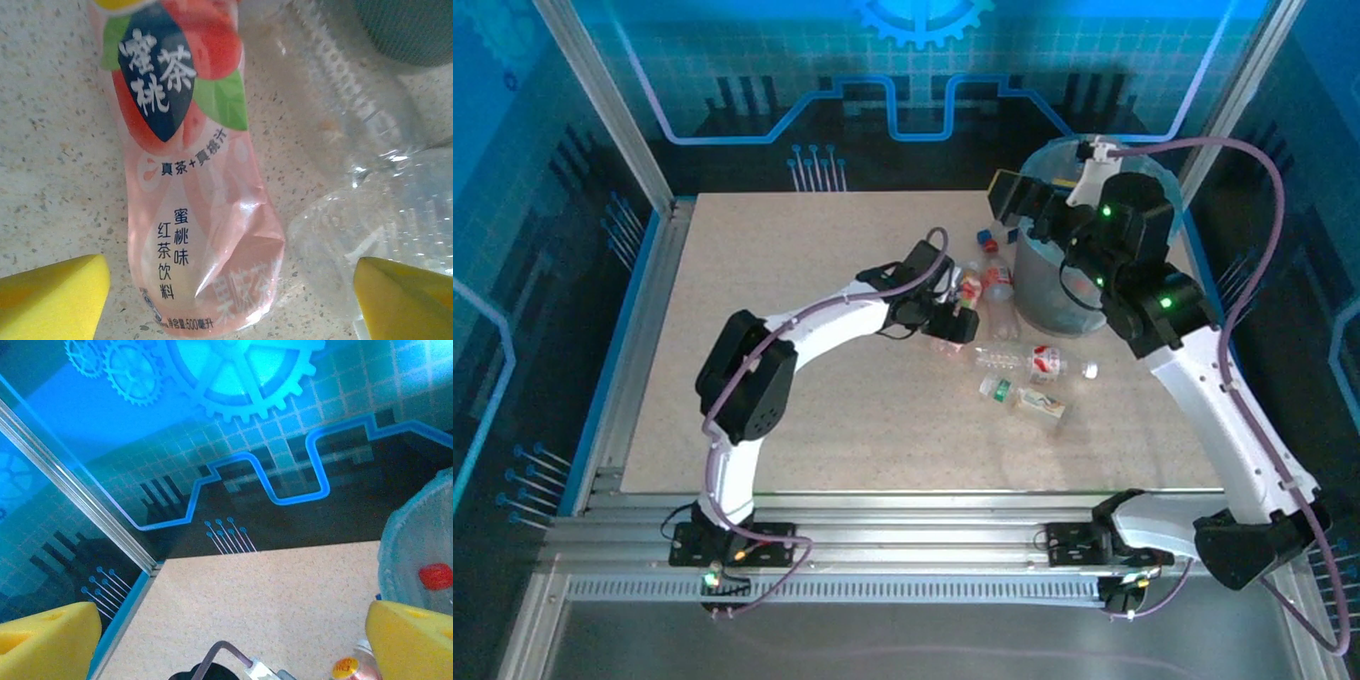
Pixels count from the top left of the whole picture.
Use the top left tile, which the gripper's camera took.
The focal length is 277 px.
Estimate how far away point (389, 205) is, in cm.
14.9
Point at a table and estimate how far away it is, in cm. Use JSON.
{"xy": [42, 142], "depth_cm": 14.7}
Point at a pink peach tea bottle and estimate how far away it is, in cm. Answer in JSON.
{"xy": [191, 198], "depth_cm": 10.5}
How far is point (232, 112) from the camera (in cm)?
11.2
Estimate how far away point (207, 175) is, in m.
0.107
